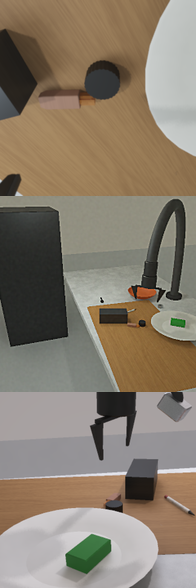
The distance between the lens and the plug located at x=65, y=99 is 0.218 meters.
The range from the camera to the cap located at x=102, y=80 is 0.196 meters.
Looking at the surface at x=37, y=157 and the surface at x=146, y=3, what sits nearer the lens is the surface at x=146, y=3.
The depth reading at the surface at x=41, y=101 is 0.222 meters.
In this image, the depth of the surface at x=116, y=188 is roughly 0.317 meters.
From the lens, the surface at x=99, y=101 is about 0.232 meters away.
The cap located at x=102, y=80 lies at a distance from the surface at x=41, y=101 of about 0.069 meters.
